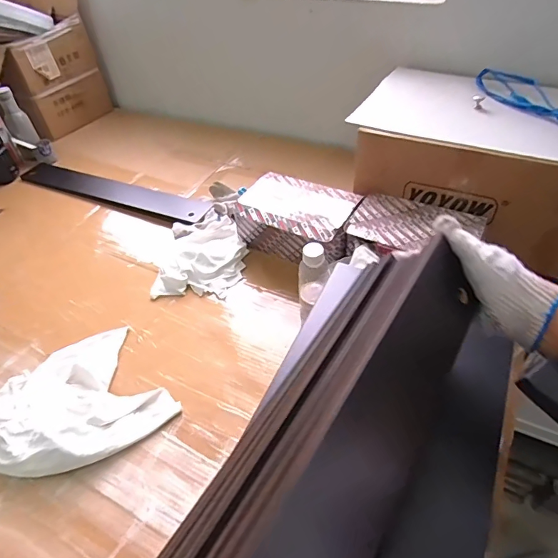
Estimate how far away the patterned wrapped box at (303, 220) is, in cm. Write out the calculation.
Edges: (234, 205), (345, 234)
Physical span ~ 24.5 cm
Apparent span = sqrt((345 - 234)**2 + (234 - 205)**2) = 115 px
Focal length ~ 420 px
Distance = focal length * physical span / apparent span = 420 * 24.5 / 115 = 89.5 cm
